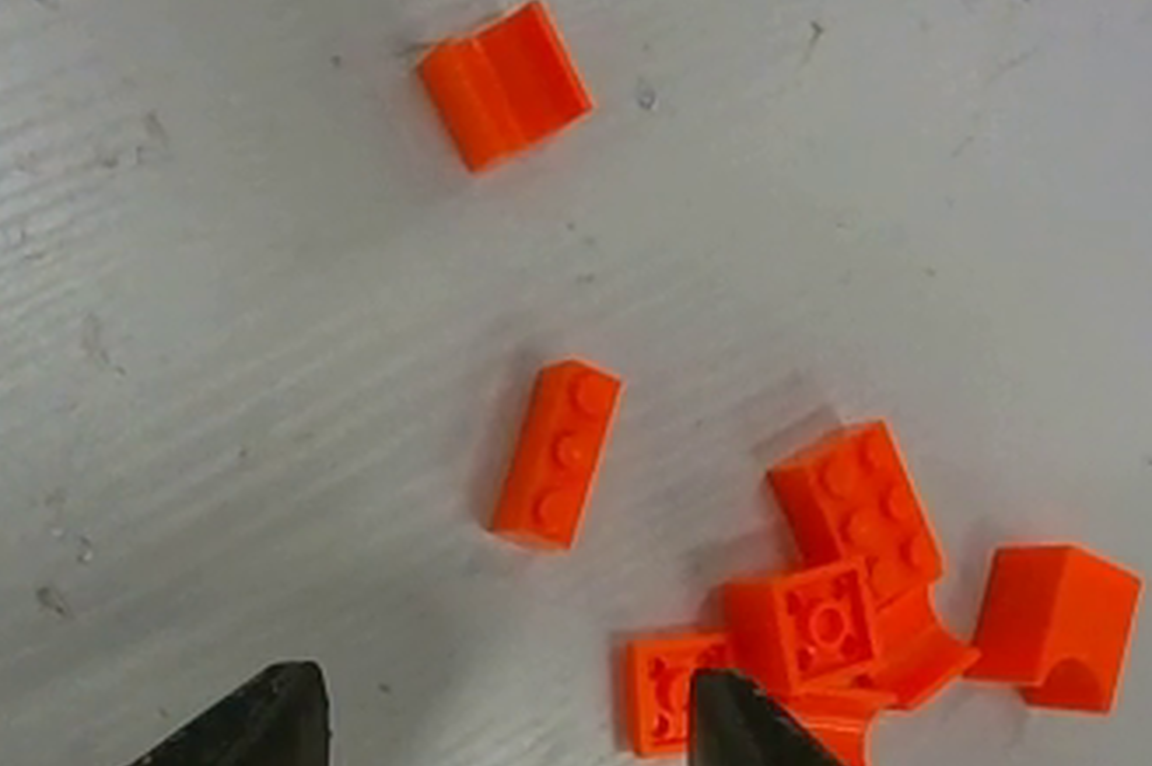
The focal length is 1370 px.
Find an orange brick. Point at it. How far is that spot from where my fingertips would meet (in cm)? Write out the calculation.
Where the fingertips would meet: pixel (525, 697), depth: about 14.9 cm
Orange brick: pixel (576, 396), depth: about 17.5 cm
Ahead = object depth - fingertip depth = 17.5 - 14.9 = 2.6 cm
Right of the fingertips: about 0.5 cm
Down from the fingertips: about -3.6 cm
Total distance = sqrt(ahead^2 + right^2 + down^2) = sqrt(2.6^2 + 0.5^2 + (-3.6)^2) = 4.5 cm
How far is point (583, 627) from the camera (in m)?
0.19
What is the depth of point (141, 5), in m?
0.16
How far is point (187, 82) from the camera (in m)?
0.16
